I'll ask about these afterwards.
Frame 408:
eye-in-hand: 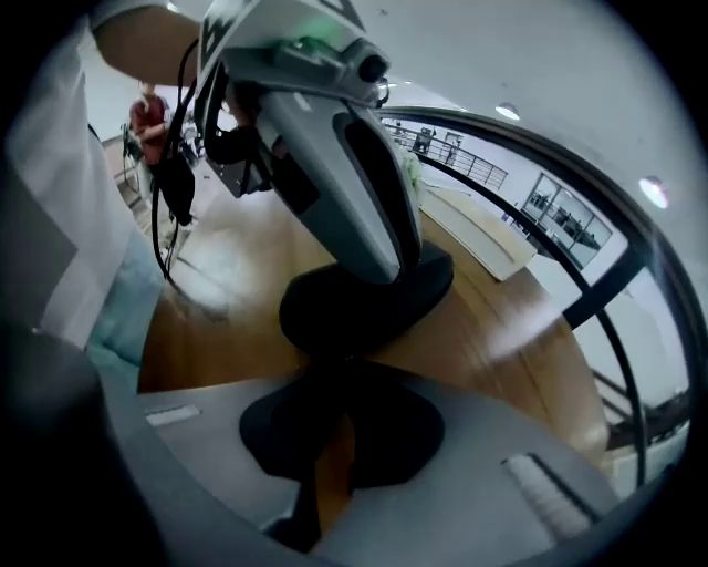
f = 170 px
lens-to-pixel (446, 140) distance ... 137 inches.
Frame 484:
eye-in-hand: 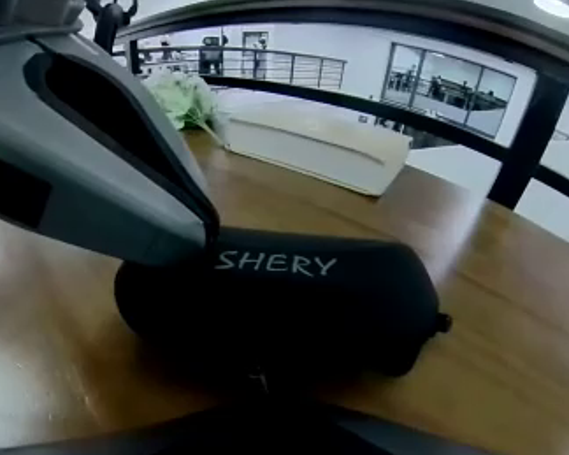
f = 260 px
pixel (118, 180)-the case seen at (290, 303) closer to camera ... Pixel (118, 180).
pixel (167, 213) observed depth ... 3 inches.
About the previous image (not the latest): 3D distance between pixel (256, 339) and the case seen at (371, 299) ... 4 inches.
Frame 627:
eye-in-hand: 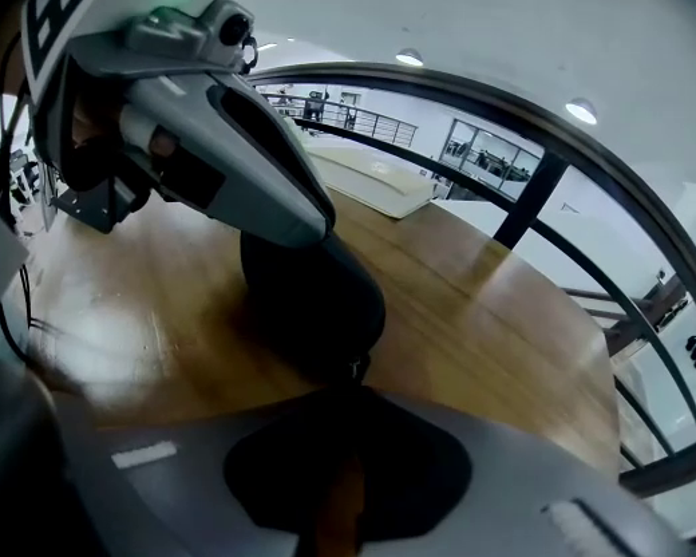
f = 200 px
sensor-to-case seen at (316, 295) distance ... 4 inches.
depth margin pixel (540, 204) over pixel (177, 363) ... 9 inches.
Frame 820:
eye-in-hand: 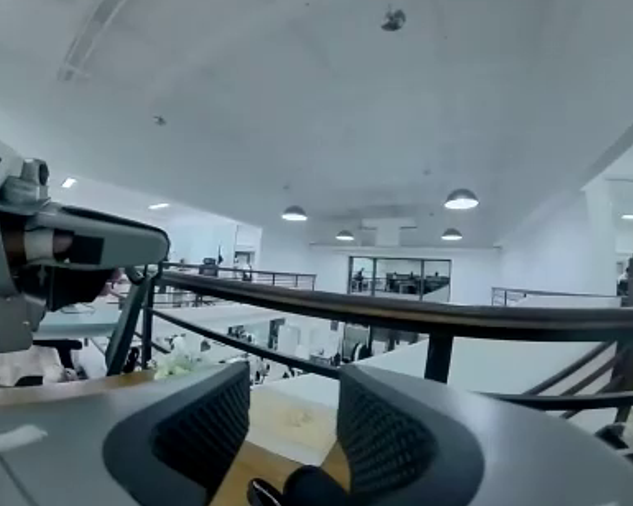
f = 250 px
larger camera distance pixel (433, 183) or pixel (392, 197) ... Pixel (392, 197).
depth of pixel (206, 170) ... 163 inches.
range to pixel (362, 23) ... 76 inches.
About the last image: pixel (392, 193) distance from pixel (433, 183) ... 32 inches.
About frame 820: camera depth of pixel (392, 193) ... 190 inches.
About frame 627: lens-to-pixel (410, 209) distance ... 12 inches.
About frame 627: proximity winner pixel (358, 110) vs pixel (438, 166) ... Pixel (438, 166).
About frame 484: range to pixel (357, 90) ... 211 inches.
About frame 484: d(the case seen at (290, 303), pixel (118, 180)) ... 3 inches.
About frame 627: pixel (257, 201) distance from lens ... 3 inches.
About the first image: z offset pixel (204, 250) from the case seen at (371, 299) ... 3 inches.
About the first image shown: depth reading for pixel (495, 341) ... 6 inches.
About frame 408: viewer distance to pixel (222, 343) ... 4 inches.
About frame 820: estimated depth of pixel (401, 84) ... 101 inches.
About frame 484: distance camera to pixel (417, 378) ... 5 inches.
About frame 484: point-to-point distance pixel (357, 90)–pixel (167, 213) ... 245 inches.
